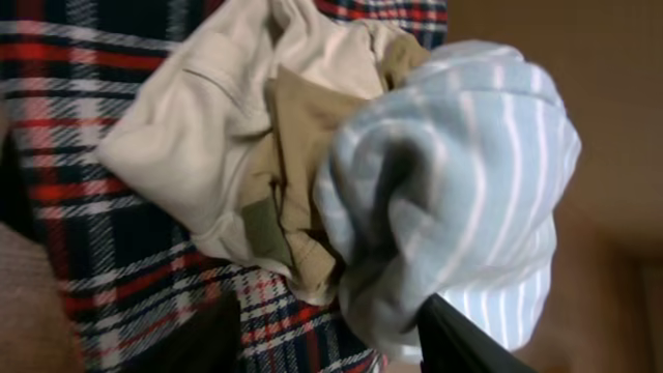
Prompt: To line the hand up with the plaid cloth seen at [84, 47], how far left or right, and how far up or down? (Unit: m) Digits only. Positive means right and up.
Response: [-0.071, 0.066]

Prompt: To line the hand up with the garment seen at [448, 167], how far left or right, and how far up or down? (Unit: m) Digits only. Positive means right and up.
Response: [0.031, 0.039]

Prompt: In the direction the gripper is pointing, how far off is the plaid cloth? (Unit: m) Digits only.
Response: 0.034

Prompt: How far does the hand have to reach forward to get level with the garment seen at [448, 167]? (Unit: m) Digits only.
Response: 0.010

